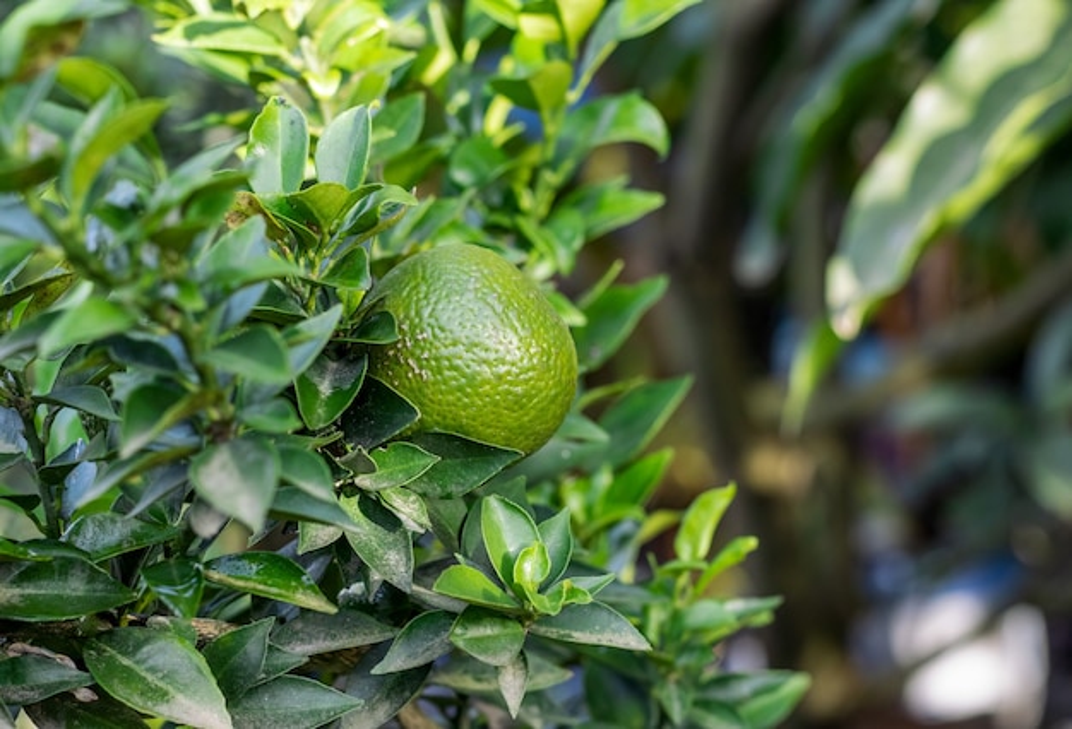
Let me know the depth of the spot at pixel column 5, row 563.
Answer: 47.0 cm
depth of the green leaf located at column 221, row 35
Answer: 53.7 cm
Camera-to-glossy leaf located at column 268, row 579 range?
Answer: 47.4 cm
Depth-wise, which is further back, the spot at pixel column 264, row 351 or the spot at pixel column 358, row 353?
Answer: The spot at pixel column 358, row 353
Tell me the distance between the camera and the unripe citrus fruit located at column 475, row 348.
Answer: 49.3 cm
